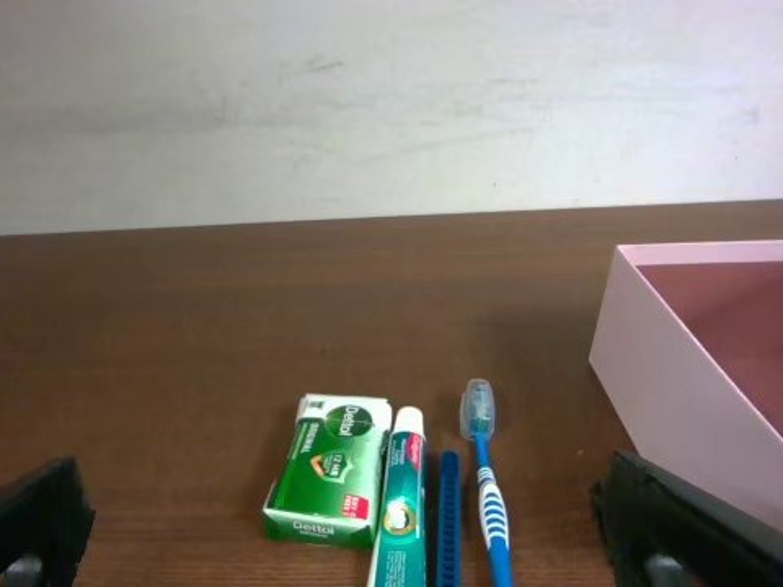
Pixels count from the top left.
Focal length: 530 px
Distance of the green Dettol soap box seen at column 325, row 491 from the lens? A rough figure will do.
0.27 m

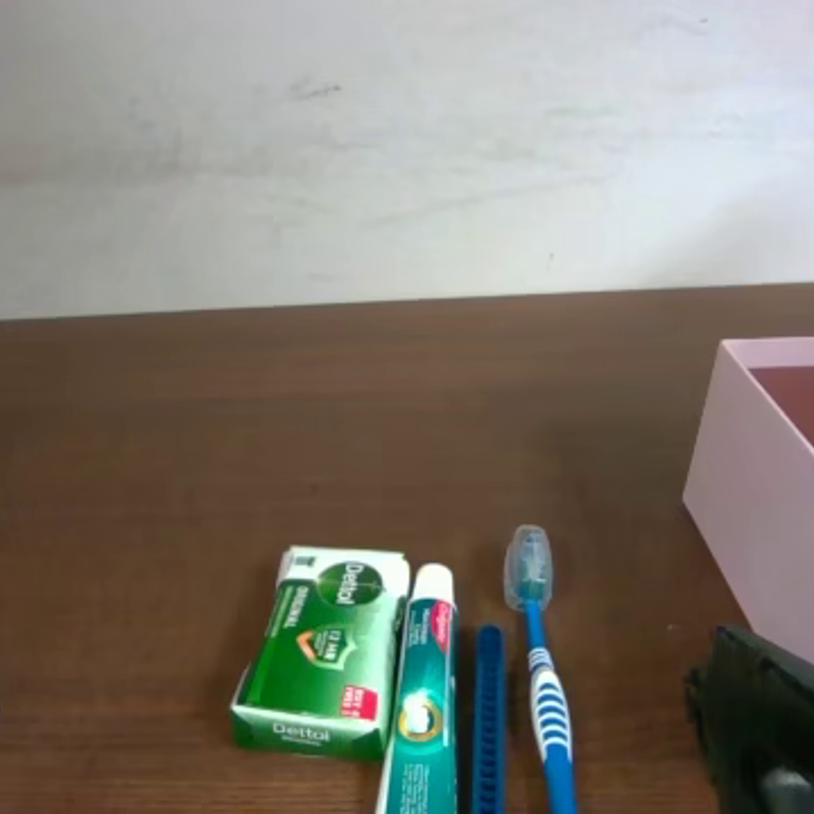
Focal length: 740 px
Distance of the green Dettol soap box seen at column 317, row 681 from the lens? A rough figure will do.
0.27 m

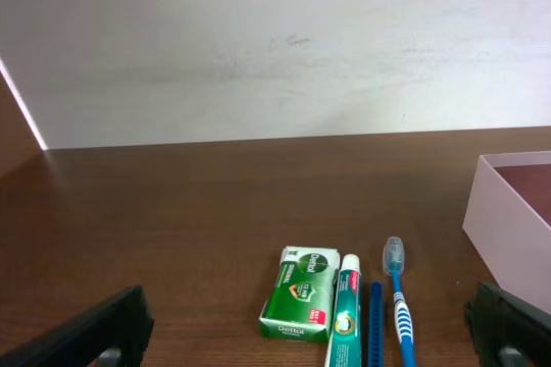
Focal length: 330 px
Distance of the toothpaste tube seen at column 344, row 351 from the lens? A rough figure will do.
0.25 m

